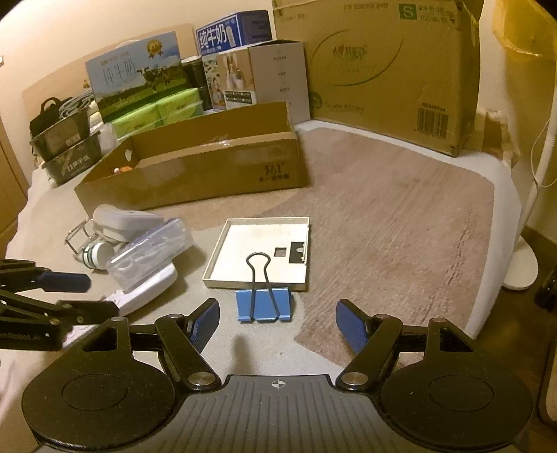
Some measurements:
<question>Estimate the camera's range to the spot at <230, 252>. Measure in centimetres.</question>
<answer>From where the picture was taken, the spot at <230, 252> is about 24.8 cm away.</answer>
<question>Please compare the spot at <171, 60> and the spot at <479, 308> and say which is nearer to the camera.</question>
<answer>Between the spot at <171, 60> and the spot at <479, 308>, the one that comes first in depth is the spot at <479, 308>.</answer>
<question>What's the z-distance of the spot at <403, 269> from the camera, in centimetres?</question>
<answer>The camera is separated from the spot at <403, 269> by 20.2 cm.</answer>
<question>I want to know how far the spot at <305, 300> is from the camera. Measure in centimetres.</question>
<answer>The depth of the spot at <305, 300> is 19.8 cm.</answer>
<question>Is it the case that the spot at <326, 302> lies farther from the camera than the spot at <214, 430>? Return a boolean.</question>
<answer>true</answer>
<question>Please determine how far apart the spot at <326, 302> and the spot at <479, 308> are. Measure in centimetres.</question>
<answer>As the crow flies, the spot at <326, 302> to the spot at <479, 308> is 13.1 cm.</answer>
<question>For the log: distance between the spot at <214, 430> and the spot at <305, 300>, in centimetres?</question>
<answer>Measured in 3D, the distance from the spot at <214, 430> to the spot at <305, 300> is 16.2 cm.</answer>
